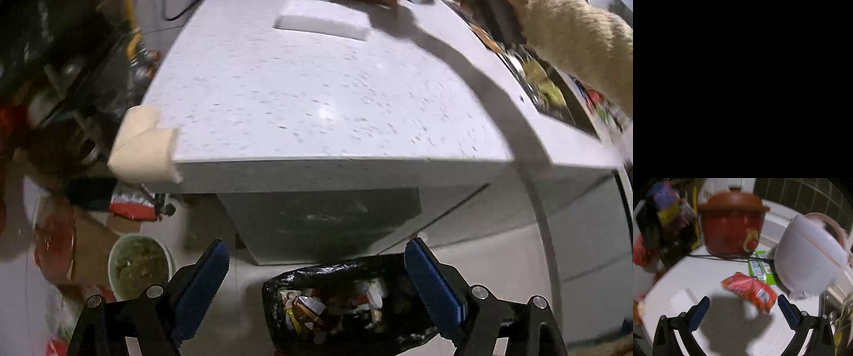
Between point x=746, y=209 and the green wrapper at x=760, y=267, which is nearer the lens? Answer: Point x=746, y=209
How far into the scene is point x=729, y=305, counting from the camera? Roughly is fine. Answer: 18 cm
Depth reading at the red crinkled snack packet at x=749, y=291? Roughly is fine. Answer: 18 cm
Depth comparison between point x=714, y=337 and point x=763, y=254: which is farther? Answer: Point x=763, y=254
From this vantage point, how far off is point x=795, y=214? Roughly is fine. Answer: 28 cm
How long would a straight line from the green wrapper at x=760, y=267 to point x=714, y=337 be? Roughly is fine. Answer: 22 cm
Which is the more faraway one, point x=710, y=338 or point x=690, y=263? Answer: Point x=690, y=263
